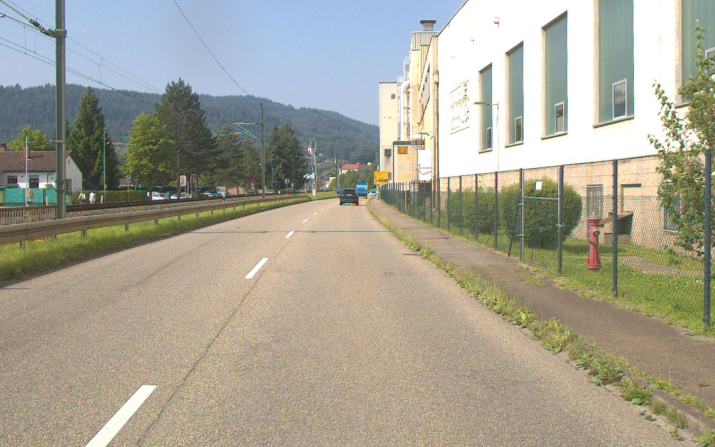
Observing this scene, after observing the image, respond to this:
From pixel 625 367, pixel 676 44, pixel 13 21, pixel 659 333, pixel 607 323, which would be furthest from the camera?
pixel 13 21

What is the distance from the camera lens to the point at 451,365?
7.40m

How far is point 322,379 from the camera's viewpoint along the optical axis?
683 cm

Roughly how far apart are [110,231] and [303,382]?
16.8m

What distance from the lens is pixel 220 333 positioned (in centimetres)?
877

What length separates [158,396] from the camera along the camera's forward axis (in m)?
6.18

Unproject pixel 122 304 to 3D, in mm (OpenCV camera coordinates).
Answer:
(-3113, 1022, 10862)

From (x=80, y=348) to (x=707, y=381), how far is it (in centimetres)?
552

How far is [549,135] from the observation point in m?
29.8

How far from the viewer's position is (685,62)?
1908cm

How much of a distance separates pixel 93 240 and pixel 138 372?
42.5ft

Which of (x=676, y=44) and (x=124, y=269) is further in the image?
(x=676, y=44)

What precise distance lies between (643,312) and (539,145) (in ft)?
71.0

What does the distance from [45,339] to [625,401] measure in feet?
18.2

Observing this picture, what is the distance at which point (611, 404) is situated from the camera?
6.18 meters

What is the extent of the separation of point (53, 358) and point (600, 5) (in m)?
21.9

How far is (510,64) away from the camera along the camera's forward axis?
36.2m

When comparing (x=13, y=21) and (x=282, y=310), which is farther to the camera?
(x=13, y=21)

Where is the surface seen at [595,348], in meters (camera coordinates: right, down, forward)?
(2.23, 1.11, 7.80)

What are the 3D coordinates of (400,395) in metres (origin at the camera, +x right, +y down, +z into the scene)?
(0.33, 1.25, 6.32)

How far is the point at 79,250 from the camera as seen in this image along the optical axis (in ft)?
56.8

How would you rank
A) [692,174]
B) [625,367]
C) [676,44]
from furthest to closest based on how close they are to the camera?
1. [676,44]
2. [692,174]
3. [625,367]

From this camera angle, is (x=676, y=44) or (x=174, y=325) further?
(x=676, y=44)
